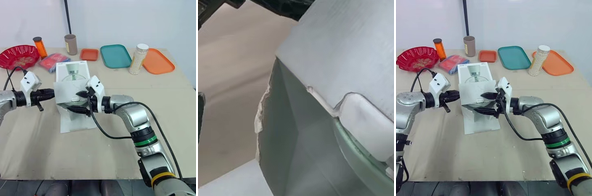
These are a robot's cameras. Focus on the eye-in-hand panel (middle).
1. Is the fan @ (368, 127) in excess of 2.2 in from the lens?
yes
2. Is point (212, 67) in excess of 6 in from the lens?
yes
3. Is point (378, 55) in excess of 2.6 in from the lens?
yes
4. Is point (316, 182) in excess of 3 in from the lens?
yes
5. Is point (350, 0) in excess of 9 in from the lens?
no
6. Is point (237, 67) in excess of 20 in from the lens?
no
